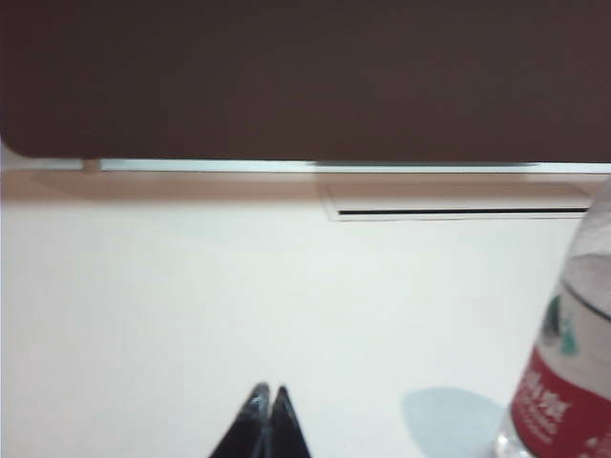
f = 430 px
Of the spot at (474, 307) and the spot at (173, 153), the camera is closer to the spot at (474, 307).
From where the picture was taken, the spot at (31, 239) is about forty-four centimetres away.
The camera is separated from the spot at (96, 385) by twenty-nine centimetres.
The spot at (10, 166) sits fifty-nine centimetres from the camera.
